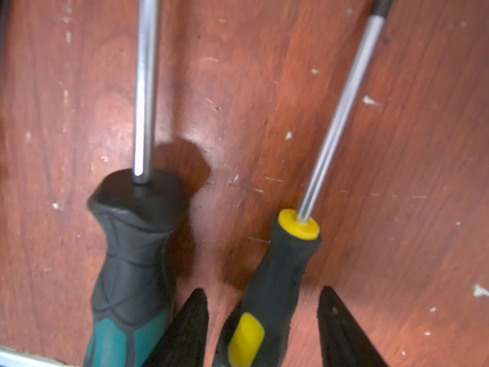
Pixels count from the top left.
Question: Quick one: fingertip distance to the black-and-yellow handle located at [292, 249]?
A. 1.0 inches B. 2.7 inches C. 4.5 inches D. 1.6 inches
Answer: A

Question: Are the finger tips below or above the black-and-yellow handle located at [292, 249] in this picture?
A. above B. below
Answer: B

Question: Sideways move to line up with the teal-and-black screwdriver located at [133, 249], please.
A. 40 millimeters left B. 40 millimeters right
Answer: A

